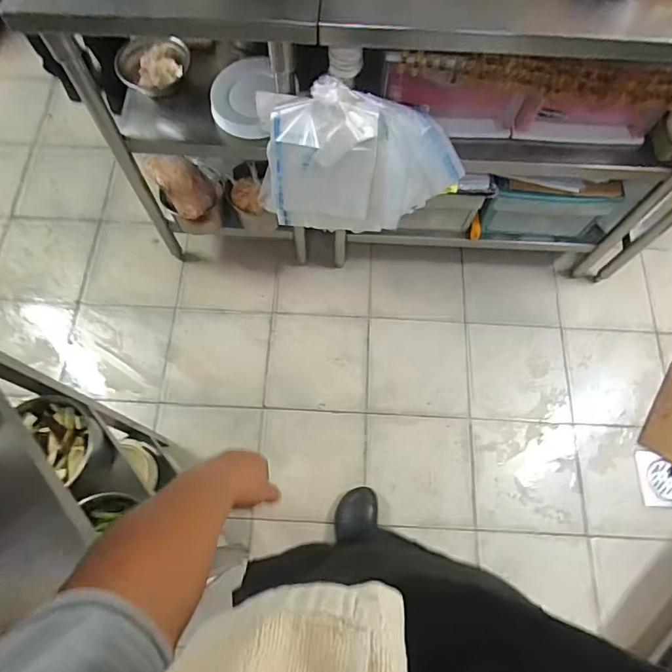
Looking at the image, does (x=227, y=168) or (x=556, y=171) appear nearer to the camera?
(x=556, y=171)

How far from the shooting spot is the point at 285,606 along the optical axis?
0.191 m

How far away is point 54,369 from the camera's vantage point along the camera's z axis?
1450 mm

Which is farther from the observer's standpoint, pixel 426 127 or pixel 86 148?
pixel 86 148

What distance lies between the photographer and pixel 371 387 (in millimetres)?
1460

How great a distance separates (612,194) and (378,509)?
1.059m

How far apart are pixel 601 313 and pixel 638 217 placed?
0.355 meters

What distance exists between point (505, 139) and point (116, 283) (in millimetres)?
1224

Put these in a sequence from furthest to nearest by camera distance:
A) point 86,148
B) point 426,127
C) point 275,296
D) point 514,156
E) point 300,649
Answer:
point 86,148, point 275,296, point 514,156, point 426,127, point 300,649

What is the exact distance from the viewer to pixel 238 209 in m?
1.370

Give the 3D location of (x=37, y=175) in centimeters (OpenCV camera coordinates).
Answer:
(-109.5, -58.7, 177.5)

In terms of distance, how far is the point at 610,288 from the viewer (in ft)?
5.256

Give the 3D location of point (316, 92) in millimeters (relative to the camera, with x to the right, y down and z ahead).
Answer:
(-37, -451, 895)

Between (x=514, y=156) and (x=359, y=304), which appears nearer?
(x=514, y=156)

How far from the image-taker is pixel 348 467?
1.395 metres

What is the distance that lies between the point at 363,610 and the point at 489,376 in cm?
138.7

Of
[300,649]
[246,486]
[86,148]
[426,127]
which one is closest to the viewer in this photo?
[300,649]

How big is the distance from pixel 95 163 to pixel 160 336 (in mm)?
754

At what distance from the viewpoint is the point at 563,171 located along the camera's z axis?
1.232m

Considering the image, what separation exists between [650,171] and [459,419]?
2.619ft

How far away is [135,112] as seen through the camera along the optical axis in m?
1.224

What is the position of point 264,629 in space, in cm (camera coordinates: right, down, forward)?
(-2.7, 11.0, 18.1)

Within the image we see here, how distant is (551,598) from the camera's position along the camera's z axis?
126.3 centimetres
